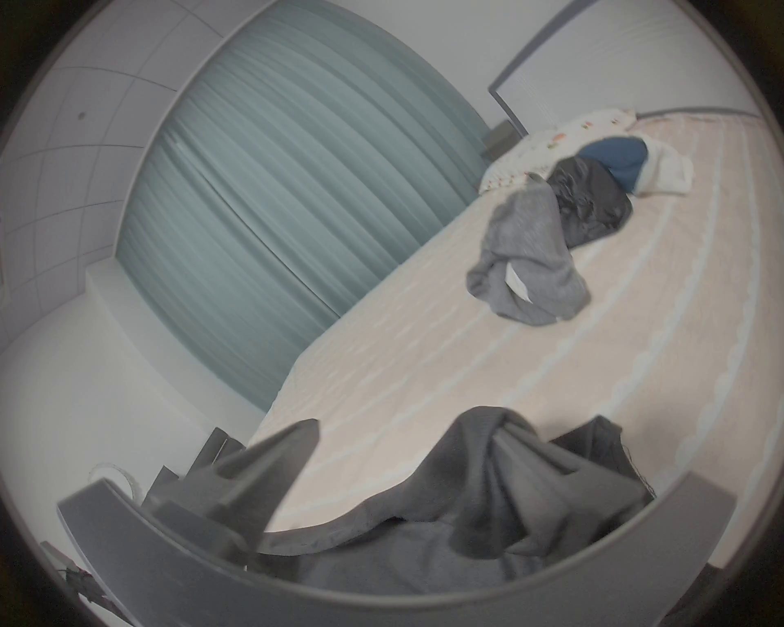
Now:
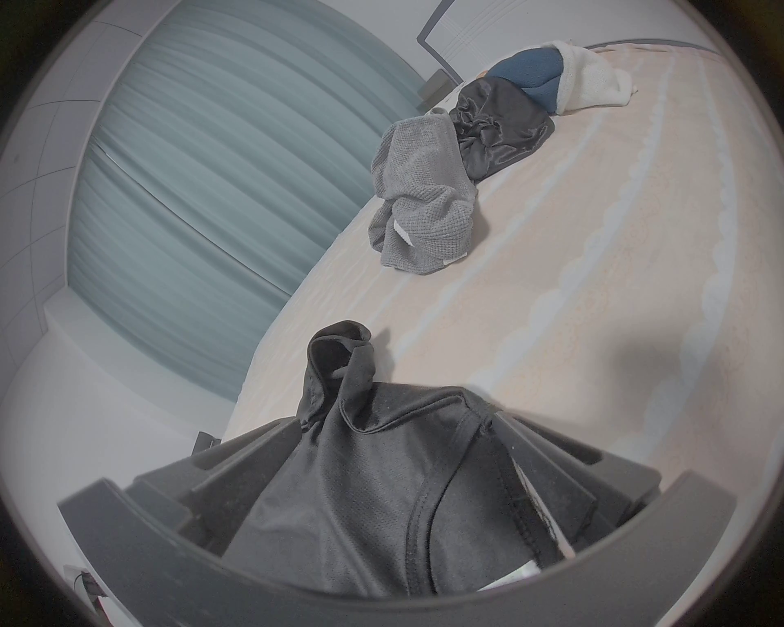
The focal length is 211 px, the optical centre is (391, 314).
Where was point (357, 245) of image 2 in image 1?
[433, 282]
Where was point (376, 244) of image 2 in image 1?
[473, 288]
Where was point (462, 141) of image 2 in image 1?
[561, 212]
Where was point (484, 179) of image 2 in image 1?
[577, 248]
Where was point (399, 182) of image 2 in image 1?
[528, 247]
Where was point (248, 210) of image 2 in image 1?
[311, 228]
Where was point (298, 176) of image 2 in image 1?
[365, 204]
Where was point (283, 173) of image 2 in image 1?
[351, 200]
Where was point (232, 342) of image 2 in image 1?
[269, 349]
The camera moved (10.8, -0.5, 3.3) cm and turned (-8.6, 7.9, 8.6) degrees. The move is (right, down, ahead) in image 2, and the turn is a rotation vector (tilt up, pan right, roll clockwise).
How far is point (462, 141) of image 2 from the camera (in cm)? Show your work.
Match in image 1: (561, 212)
Lens distortion: too large to triangulate
Depth by eye ~ 22.6 cm
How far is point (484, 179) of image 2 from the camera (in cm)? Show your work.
Match in image 1: (577, 248)
Lens distortion: too large to triangulate
Depth by eye ~ 23.4 cm
